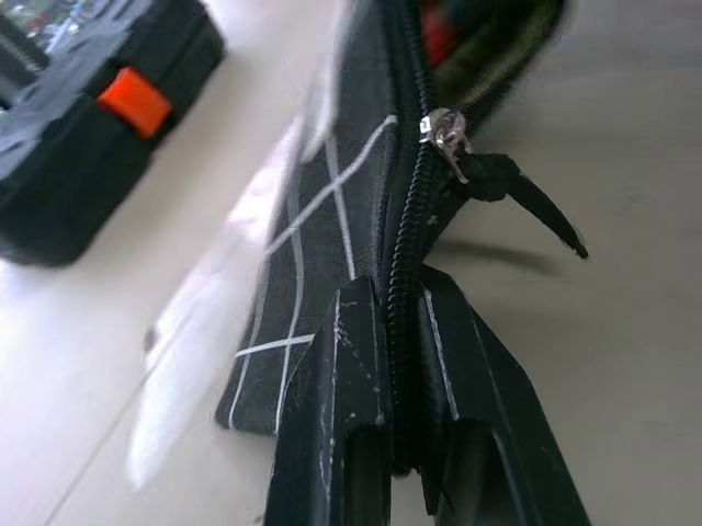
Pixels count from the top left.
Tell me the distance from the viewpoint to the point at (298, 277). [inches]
about 6.2 inches
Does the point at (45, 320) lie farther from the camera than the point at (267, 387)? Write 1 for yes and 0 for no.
1
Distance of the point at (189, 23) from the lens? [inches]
about 12.0 inches
